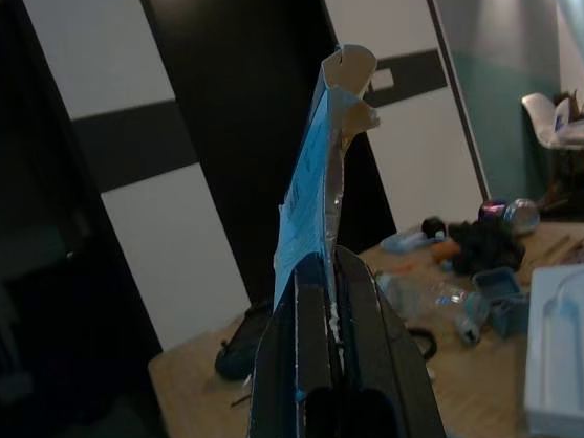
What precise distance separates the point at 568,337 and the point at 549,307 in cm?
5.2

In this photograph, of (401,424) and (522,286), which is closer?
(401,424)

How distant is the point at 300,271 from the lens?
0.092 meters

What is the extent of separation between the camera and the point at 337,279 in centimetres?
9.0

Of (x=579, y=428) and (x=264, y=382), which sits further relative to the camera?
(x=579, y=428)

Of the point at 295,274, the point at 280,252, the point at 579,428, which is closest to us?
the point at 295,274

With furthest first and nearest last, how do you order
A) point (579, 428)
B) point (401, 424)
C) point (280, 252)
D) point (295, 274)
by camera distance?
point (579, 428) > point (280, 252) > point (295, 274) > point (401, 424)

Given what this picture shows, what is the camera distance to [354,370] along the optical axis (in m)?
0.071

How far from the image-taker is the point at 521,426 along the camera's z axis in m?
0.399

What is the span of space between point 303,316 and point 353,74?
0.082 metres

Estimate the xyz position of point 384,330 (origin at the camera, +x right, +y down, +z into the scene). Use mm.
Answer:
(17, 20, 78)

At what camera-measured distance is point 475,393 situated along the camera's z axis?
46.4 centimetres

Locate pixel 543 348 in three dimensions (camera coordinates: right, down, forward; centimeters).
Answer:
(25.6, 13.2, 43.6)

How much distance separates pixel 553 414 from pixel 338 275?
1.256ft

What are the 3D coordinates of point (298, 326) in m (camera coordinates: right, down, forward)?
(0.001, 0.019, 0.078)

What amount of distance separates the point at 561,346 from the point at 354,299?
0.444m

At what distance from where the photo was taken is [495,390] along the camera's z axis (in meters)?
0.459

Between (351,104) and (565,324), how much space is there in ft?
1.499

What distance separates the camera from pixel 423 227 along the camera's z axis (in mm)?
1000

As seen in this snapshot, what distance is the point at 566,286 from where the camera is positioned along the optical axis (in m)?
0.492

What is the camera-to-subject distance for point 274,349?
0.076 meters

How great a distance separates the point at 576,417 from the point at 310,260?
381 millimetres

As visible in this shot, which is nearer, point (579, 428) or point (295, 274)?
point (295, 274)
